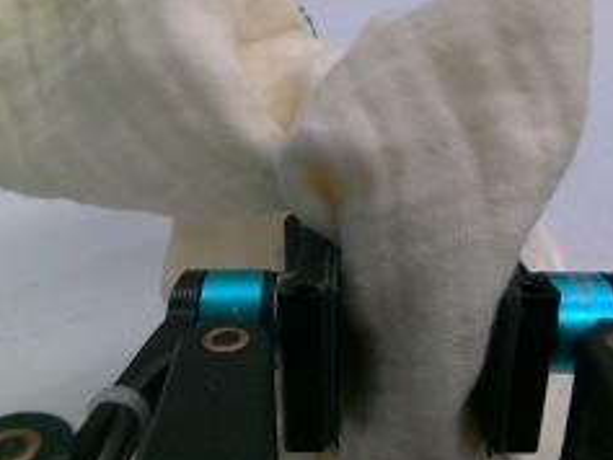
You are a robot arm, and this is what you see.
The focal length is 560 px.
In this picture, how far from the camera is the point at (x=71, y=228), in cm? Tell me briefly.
It's about 22.1 cm away.
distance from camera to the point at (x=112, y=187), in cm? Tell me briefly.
Looks like 11.9 cm.
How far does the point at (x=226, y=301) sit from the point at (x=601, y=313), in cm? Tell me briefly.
Approximately 5.5 cm.
